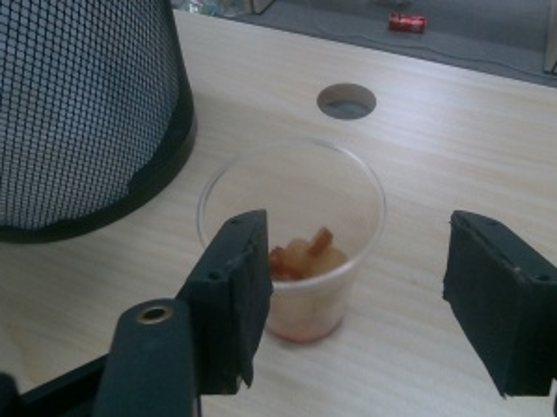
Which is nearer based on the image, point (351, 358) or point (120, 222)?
point (351, 358)

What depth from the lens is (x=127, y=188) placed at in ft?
0.898

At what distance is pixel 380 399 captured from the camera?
0.194m

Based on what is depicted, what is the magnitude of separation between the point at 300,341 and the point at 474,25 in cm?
175.3

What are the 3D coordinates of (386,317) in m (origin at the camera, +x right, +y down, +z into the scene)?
(0.060, 0.061, 0.219)

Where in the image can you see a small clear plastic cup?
(289, 235)

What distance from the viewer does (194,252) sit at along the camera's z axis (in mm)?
258

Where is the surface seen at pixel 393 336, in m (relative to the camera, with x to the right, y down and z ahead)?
(0.062, 0.069, 0.212)

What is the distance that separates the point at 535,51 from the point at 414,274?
1.620 metres

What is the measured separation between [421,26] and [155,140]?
1567mm

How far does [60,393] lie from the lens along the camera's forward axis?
0.210ft

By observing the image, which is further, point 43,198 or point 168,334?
point 43,198

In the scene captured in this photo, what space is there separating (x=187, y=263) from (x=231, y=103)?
15.6 cm

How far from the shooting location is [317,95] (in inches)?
13.60

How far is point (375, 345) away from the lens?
210 mm

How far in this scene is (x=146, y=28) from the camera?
0.234 meters

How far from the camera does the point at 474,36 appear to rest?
1512 mm

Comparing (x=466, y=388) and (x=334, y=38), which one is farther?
(x=334, y=38)
